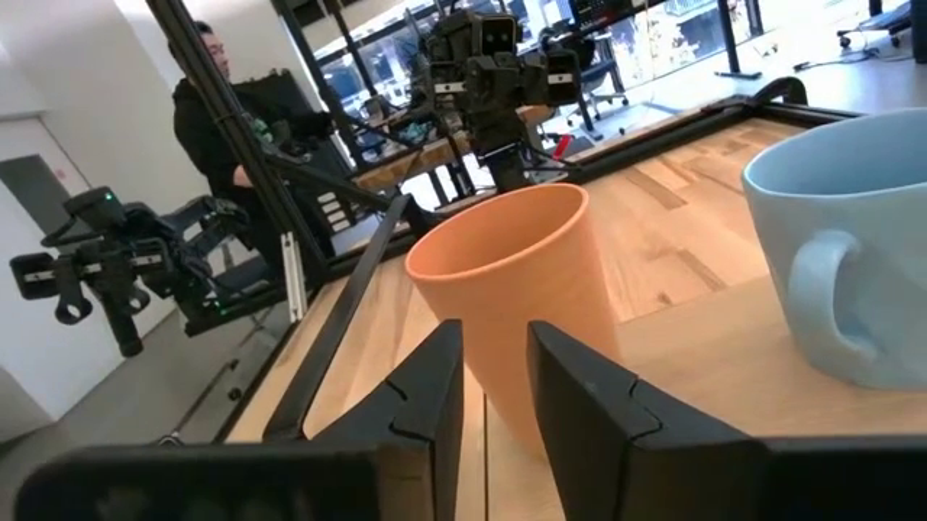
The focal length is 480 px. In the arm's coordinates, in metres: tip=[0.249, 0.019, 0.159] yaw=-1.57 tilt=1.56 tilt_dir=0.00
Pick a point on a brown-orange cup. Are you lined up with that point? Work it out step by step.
Brown-orange cup: at (516, 290)
Going straight down, the gripper lands: below the picture
Offset right in the picture: about 0.002 m
Offset up in the picture: about 0.065 m
Picture right, in the arm's axes = (cos(yaw), sin(yaw)) = (cos(-1.57), sin(-1.57)) = (0.001, -1.000)
Picture up, in the arm's axes = (-sin(yaw), cos(yaw)) = (1.000, 0.001)
Move = offset right * picture right + offset up * picture up = 0.002 * (0.001, -1.000) + 0.065 * (1.000, 0.001) = (0.065, -0.002) m
Goal = tip + move = (0.249, 0.019) + (0.065, -0.002) = (0.314, 0.017) m
Length of the move = sqrt(0.065^2 + (-0.002)^2) = 0.065 m
Lined up (within 0.02 m)? 0.065 >= 0.02, so no
